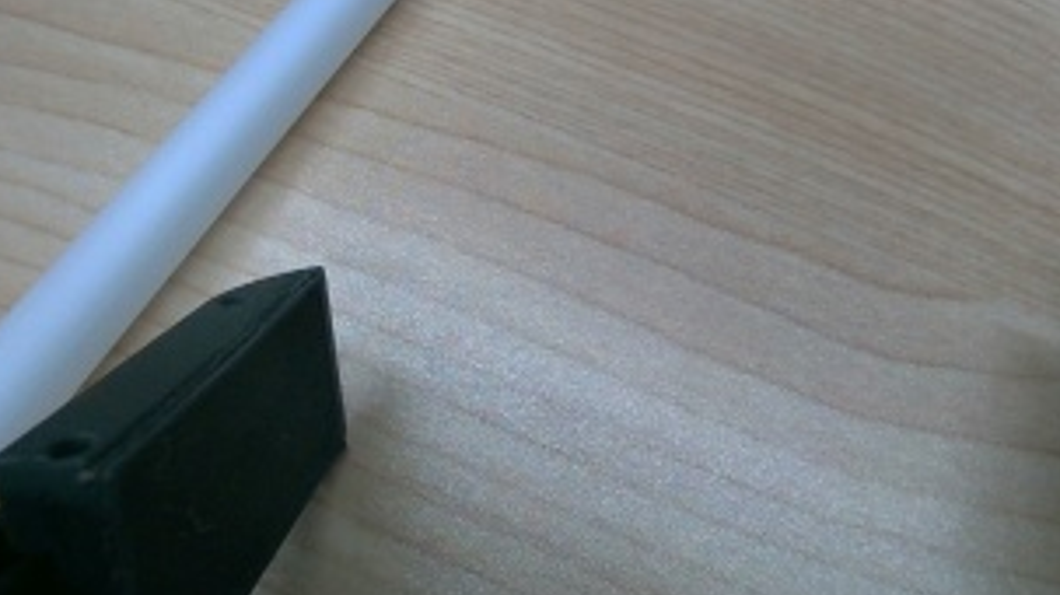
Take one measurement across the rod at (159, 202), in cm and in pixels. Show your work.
Real size ≈ 1.3 cm
Endpoints: (129, 175), (196, 236)
Apparent size = √((196 - 129)² + (236 - 175)²) = 91 px
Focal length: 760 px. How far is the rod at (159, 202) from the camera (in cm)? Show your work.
Depth = focal length × real size / apparent size = 760 × 1.3 / 91 = 10.9 cm
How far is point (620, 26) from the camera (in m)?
0.128
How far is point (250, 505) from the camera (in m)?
0.067
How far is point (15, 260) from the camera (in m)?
0.110
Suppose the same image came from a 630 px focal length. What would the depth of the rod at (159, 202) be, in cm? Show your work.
Depth = focal length × real size / apparent size = 630 × 1.3 / 91 = 9.0 cm
